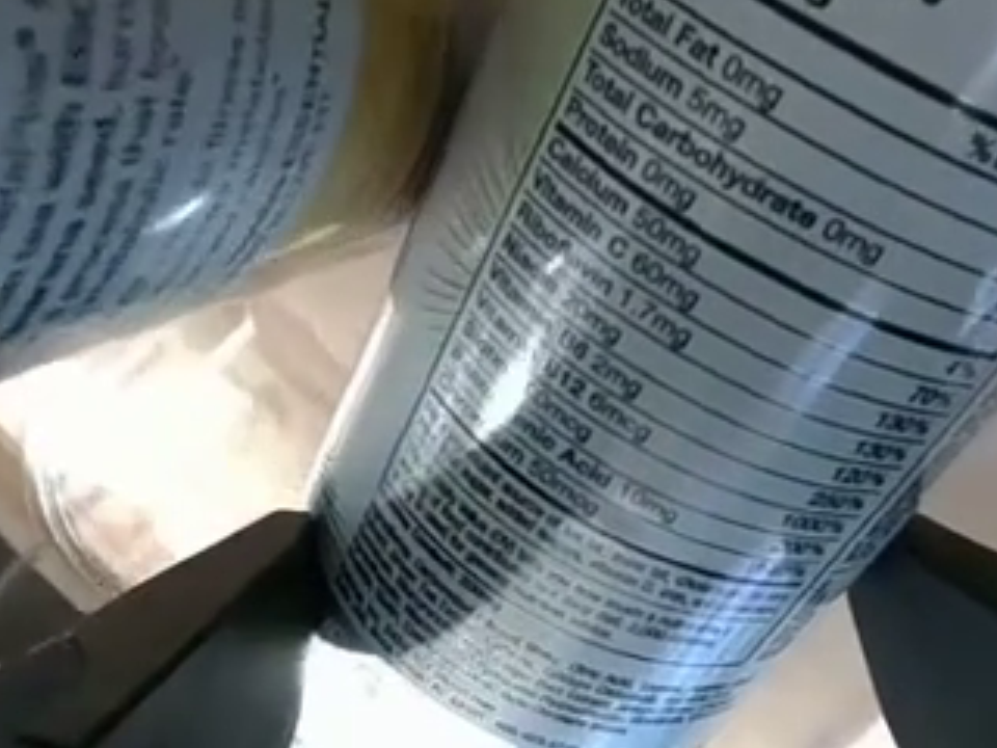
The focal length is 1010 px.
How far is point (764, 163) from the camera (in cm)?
7.0
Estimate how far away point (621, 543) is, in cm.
8.4
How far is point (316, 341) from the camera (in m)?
0.148
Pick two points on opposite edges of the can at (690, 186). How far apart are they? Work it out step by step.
Real size ≈ 5.1 cm
Edges: (505, 17), (963, 434)
Size in pixels = sqrt((963 - 505)^2 + (434 - 17)^2) = 619 px
